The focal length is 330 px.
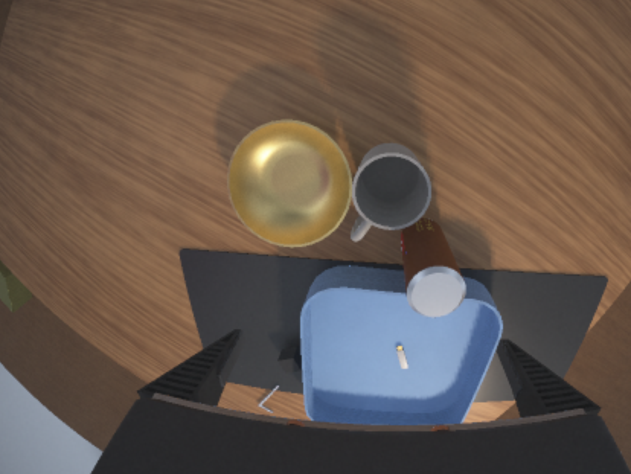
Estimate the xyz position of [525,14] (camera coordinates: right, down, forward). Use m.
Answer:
(0.223, -0.261, 0.254)

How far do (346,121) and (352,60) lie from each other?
7.1 cm

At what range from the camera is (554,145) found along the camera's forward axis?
303 millimetres

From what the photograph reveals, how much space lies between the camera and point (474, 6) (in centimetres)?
26.7

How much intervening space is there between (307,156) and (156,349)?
0.480m

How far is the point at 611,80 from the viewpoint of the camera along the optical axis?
0.248 m

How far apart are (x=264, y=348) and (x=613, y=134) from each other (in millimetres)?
598

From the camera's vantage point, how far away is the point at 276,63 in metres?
0.339

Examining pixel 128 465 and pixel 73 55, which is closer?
pixel 128 465

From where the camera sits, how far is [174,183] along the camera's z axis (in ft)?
1.384

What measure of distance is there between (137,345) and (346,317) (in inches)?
17.59

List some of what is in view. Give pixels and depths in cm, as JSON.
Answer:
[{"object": "bowl", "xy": [290, 183], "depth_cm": 38.6}, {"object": "bin", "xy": [371, 358], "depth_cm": 46.4}, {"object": "can", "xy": [430, 270], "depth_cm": 25.6}, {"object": "plug", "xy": [401, 357], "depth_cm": 44.4}, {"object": "mug", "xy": [389, 189], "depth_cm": 36.5}, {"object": "cube", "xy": [290, 360], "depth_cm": 46.2}]

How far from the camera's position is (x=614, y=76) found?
0.803ft

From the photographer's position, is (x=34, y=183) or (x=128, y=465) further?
(x=34, y=183)

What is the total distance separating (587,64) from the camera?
0.253m

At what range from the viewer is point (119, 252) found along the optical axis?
0.492 meters

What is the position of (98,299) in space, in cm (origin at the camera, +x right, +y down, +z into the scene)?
(-44.5, 11.7, 55.5)
